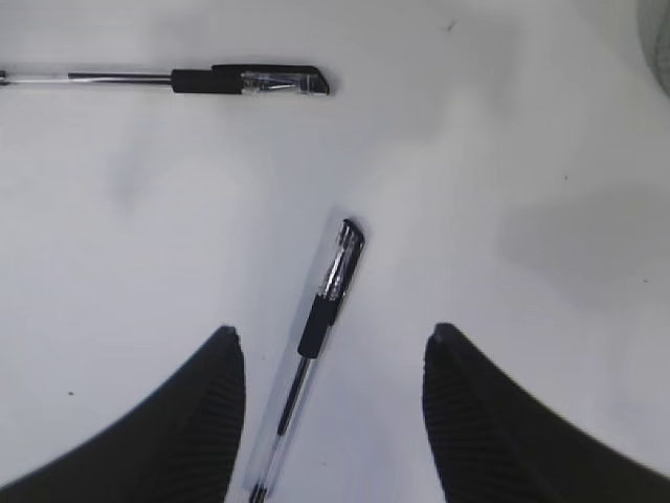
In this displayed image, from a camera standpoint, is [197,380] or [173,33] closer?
[197,380]

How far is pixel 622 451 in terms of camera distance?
256mm

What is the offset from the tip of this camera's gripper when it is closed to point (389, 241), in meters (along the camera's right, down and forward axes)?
(0.026, -0.021, 0.119)

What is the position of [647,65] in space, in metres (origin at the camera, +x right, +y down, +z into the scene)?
(0.136, -0.073, 0.227)

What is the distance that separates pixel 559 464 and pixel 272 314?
190mm

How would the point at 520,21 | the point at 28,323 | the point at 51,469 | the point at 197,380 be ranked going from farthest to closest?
1. the point at 28,323
2. the point at 520,21
3. the point at 197,380
4. the point at 51,469

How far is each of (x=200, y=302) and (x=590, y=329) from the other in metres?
0.187

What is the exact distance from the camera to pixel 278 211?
239mm

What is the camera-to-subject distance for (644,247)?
240mm

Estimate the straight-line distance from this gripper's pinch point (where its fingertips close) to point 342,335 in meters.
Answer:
0.129

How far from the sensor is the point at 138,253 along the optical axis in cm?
24.2

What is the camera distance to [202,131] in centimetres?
23.3

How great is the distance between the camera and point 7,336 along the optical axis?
0.249m

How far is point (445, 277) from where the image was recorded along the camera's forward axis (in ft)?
0.797

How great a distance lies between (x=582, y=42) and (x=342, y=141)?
0.370 feet

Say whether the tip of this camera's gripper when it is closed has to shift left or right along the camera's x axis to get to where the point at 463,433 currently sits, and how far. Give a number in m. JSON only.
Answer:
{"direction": "right", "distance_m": 0.023}

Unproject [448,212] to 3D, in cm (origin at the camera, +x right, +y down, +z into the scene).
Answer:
(5.2, -0.9, 23.8)

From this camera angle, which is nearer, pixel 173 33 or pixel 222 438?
pixel 222 438

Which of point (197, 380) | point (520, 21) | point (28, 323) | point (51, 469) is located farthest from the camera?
point (28, 323)

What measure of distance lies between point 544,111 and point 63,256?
23.1 cm

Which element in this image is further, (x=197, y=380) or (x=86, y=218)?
(x=86, y=218)

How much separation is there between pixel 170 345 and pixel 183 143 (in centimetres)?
9.7

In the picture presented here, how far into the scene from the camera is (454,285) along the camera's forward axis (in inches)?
9.59

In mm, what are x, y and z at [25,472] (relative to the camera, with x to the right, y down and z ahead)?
(-157, 122, 261)

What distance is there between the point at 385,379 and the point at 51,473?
200mm

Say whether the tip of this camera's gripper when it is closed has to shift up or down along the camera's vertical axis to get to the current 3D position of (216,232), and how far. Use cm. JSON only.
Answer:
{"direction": "up", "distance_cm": 2.5}

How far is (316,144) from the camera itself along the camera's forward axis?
0.767 feet
